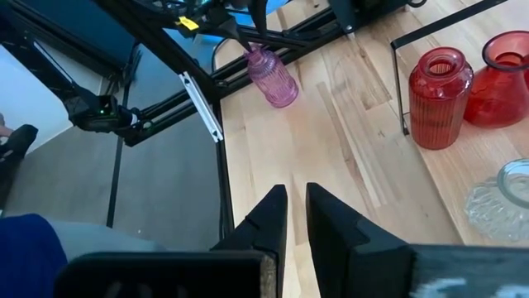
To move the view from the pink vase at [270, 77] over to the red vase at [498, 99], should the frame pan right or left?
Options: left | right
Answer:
right
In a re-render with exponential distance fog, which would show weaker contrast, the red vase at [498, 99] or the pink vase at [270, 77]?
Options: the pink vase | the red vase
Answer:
the pink vase
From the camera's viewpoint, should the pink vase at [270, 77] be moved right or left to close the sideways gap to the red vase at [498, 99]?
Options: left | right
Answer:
right
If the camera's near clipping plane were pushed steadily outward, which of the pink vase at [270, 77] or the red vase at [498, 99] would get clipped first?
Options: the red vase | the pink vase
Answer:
the red vase
